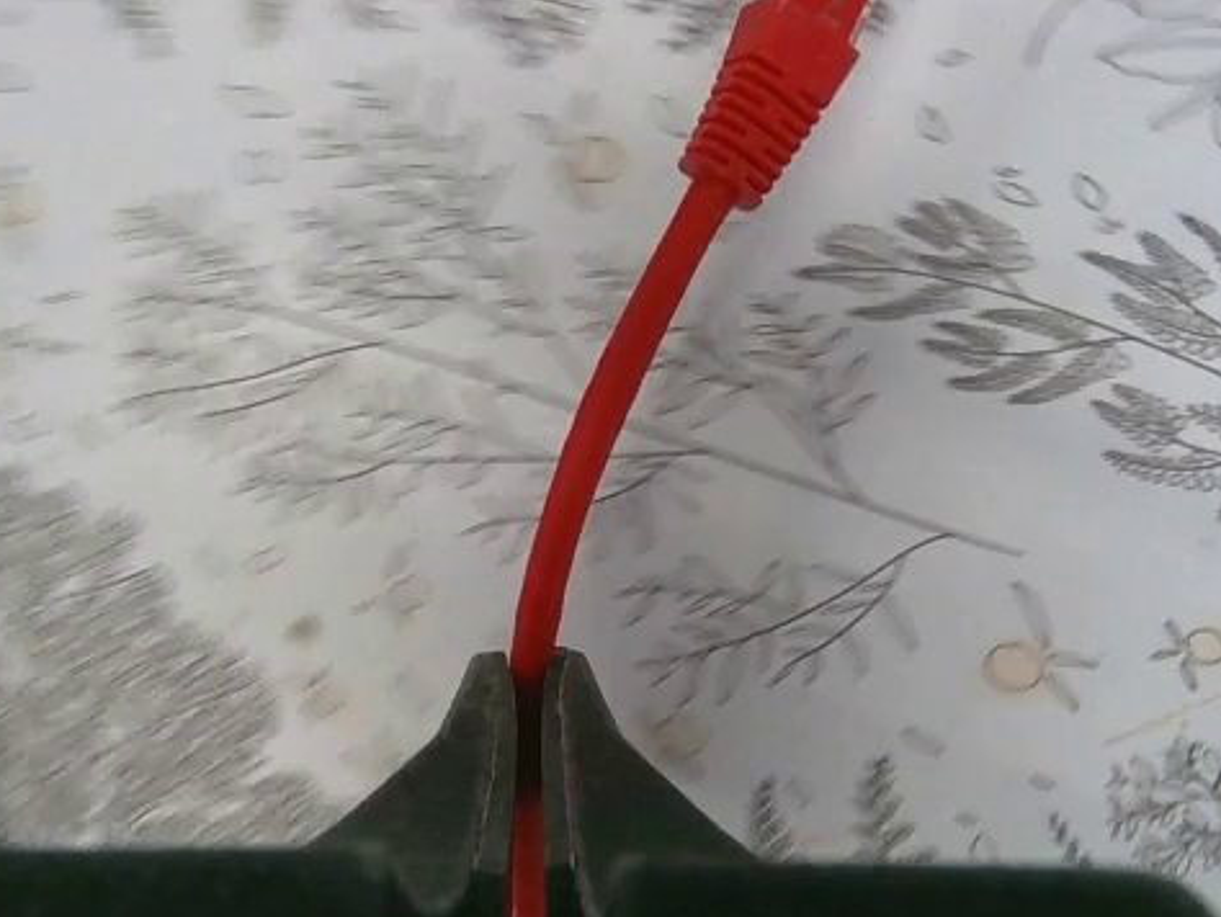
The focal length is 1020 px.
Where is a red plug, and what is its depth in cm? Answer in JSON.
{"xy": [792, 55], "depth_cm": 12.0}
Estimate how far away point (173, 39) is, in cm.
18.3
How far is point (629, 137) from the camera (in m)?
0.165
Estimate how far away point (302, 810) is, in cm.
20.4
